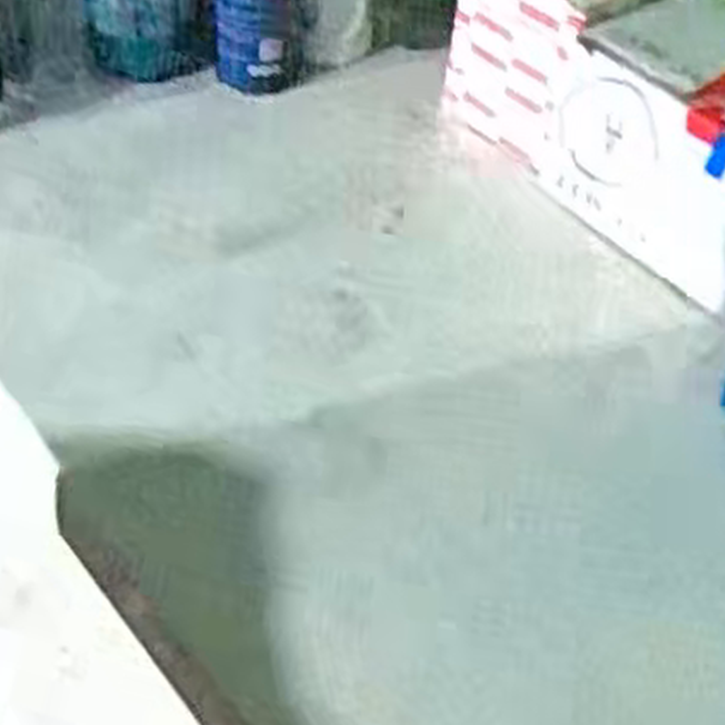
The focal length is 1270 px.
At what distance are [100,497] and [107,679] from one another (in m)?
0.55

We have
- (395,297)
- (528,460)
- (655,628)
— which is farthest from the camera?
(395,297)

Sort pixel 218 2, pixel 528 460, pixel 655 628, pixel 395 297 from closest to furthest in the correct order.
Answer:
pixel 655 628 < pixel 528 460 < pixel 395 297 < pixel 218 2

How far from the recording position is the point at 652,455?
0.57 m

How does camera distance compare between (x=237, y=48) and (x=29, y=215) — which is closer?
(x=29, y=215)

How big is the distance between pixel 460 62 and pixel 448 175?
0.07m

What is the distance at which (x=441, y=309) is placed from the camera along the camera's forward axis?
63.5cm

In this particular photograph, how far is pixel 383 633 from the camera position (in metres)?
0.51

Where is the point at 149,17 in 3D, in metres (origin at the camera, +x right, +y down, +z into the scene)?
(-0.121, -0.196, 0.707)

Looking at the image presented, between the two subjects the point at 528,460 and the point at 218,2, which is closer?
the point at 528,460

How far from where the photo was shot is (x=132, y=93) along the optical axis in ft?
2.39

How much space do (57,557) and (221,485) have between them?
0.57 m

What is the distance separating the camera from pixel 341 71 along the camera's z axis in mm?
759

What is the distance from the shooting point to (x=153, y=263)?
64.3cm

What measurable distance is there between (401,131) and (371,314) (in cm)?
14.5

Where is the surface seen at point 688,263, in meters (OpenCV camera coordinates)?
(0.161, -0.050, 0.638)

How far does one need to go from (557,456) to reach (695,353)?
3.81 inches

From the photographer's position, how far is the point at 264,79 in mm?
737

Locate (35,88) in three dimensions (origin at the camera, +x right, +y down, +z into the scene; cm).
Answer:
(-18.4, -15.4, 69.8)

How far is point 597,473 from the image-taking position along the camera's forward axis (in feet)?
1.85

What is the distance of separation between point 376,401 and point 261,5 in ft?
0.84

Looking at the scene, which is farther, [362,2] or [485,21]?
[362,2]

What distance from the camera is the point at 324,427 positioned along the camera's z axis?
575mm
